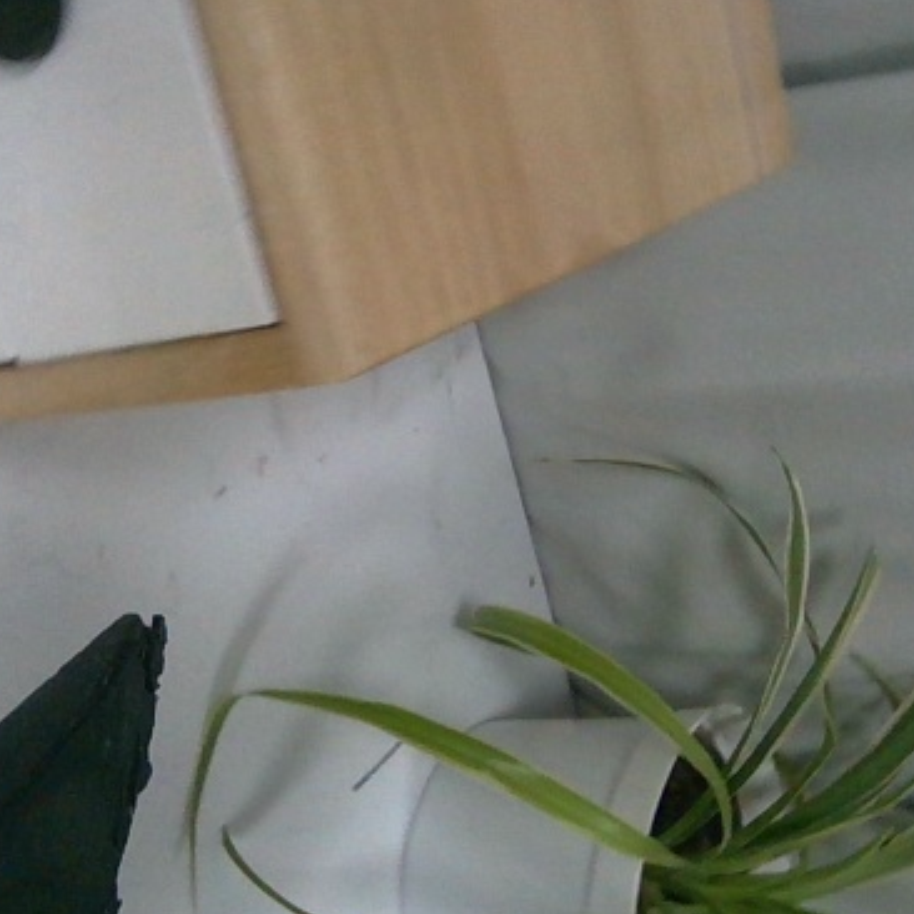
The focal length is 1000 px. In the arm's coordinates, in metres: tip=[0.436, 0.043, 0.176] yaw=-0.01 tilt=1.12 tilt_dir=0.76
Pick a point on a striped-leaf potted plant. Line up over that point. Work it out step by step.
Striped-leaf potted plant: pixel (505, 862)
Where the gripper would land: left of the image
Offset right in the image ≈ 0.306 m
Offset up in the image ≈ -0.128 m
Image right, in the arm's axes = (cos(yaw), sin(yaw)) = (cos(-0.01), sin(-0.01)) = (1.000, -0.010)
Image up, in the arm's axes = (-sin(yaw), cos(yaw)) = (0.010, 1.000)
Move = offset right · image right + offset up · image up = 0.306 · (1.000, -0.010) + (-0.128) · (0.010, 1.000) = (0.305, -0.131) m
New position = tip + move = (0.436, 0.043) + (0.305, -0.131) = (0.741, -0.088) m
Distance to move = √(0.305² + (-0.131)²) = 0.332 m
Already lined up (within 0.02 m)? 0.332 ≥ 0.02, so no
